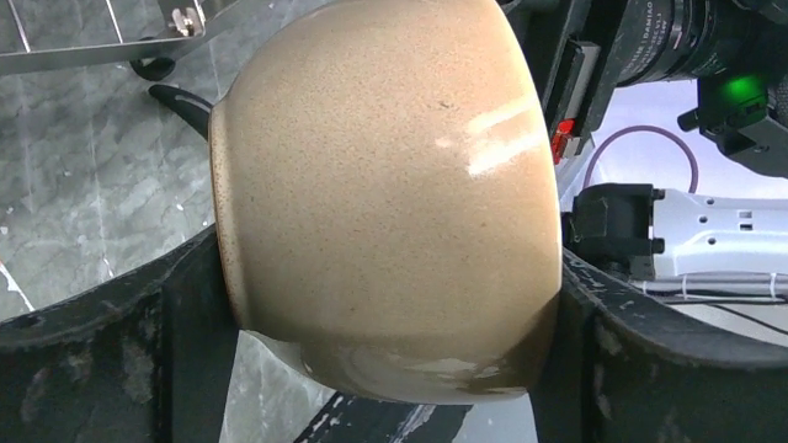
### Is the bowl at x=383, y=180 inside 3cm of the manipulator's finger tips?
Nope.

